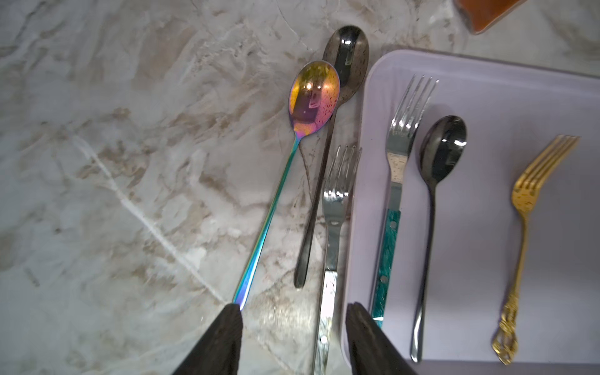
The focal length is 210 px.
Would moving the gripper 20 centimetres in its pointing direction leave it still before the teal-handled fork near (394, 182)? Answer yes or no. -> no
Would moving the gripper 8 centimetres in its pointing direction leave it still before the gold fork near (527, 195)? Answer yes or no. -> yes
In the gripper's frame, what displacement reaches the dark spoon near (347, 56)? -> right by 4.2 centimetres / up by 10.5 centimetres / forward by 14.0 centimetres
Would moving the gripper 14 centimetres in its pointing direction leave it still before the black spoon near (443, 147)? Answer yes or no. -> no
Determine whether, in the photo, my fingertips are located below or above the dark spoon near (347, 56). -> below
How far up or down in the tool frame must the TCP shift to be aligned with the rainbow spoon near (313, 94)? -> up by 7.9 centimetres
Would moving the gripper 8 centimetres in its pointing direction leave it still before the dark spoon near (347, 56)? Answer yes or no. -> yes
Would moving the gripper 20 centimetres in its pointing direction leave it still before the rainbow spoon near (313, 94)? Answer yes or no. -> no
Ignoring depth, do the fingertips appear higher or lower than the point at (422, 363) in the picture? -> higher
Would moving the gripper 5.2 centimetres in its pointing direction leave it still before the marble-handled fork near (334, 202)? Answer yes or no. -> yes
